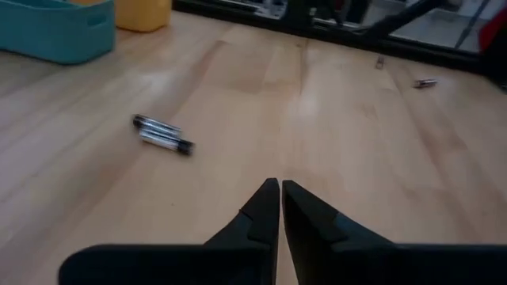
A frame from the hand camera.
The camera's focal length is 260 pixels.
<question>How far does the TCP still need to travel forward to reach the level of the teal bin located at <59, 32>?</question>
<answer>The teal bin located at <59, 32> is 18.0 cm ahead.</answer>
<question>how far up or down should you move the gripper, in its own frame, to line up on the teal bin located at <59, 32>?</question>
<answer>The up/down move of the end effector in its own frame that lines it up with the teal bin located at <59, 32> is 7.5 cm up.</answer>
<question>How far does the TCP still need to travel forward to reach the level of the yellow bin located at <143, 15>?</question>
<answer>The yellow bin located at <143, 15> is 31.8 cm ahead.</answer>
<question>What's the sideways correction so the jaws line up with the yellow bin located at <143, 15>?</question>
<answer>For the yellow bin located at <143, 15>: 17.5 cm left.</answer>
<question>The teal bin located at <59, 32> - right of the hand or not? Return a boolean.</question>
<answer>False</answer>
